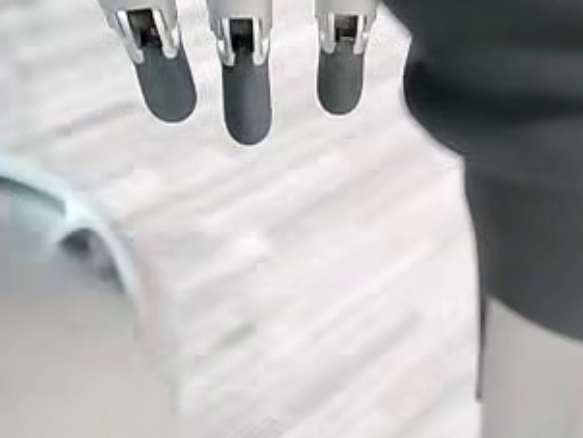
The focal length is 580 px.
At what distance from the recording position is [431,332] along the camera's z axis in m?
0.760

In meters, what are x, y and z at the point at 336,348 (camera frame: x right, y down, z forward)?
(0.052, 0.151, 0.680)

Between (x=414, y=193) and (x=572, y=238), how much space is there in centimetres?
73.0

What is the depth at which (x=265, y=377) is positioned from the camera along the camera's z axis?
2.057 ft

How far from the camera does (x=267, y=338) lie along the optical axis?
634 mm

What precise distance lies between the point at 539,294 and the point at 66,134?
54.5 centimetres

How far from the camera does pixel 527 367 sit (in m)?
0.067

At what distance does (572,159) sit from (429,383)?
74.2 cm

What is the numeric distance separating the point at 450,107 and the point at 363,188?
675 mm

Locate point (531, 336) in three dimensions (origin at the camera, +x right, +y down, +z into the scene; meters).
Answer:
(0.026, 0.013, 0.065)

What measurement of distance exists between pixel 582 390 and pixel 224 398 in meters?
0.570

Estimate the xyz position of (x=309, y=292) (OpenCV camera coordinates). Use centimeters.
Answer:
(2.0, 8.5, 67.0)

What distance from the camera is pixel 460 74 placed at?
0.183 ft

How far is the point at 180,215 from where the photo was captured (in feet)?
1.956

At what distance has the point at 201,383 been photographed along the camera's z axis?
23.12 inches

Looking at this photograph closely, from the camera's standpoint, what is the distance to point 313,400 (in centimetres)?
65.5

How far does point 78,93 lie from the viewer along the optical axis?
552 mm
